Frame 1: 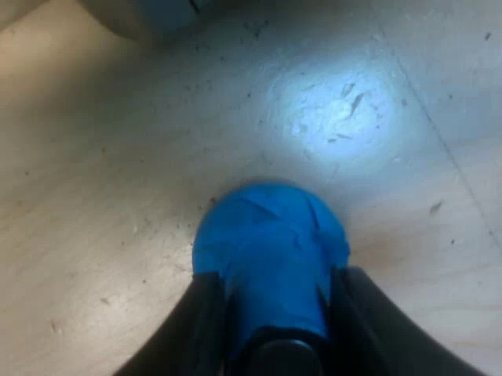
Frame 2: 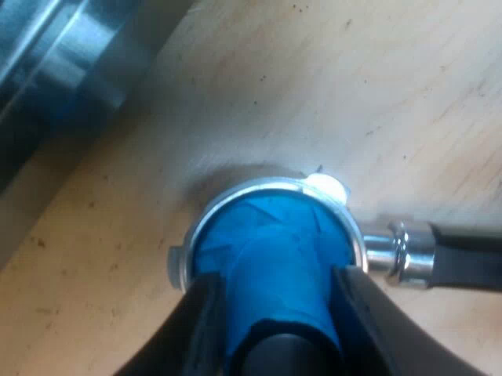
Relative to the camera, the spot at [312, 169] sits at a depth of 7 in.
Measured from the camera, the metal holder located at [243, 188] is 6 in away.
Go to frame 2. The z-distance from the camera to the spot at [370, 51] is 7 in.
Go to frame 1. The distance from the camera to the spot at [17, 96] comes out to 6 in.
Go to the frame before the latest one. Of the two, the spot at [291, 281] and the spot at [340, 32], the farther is the spot at [340, 32].
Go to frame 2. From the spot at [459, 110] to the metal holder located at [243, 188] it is 4 in.
